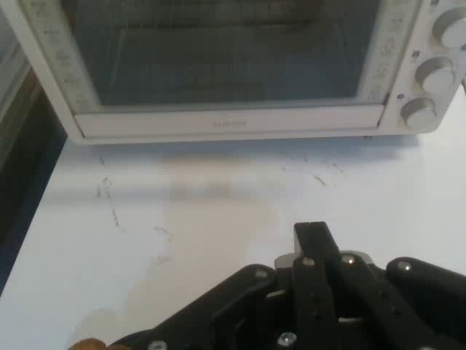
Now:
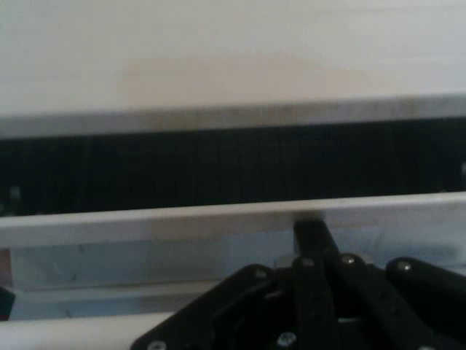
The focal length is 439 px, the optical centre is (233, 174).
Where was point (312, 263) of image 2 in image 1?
on the gripper
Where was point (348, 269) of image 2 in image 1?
on the gripper
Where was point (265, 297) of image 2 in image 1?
moved
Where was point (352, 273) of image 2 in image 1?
on the gripper
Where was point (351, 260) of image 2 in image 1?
on the gripper
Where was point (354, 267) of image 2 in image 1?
on the gripper
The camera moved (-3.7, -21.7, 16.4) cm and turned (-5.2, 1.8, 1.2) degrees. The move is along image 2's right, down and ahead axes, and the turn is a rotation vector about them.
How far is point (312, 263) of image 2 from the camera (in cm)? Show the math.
Match in image 1: it moves with the camera, so can't triangulate
Depth by eye ~ 13.3 cm
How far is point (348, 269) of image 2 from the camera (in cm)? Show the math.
Match in image 1: it moves with the camera, so can't triangulate
Depth by eye ~ 12.8 cm
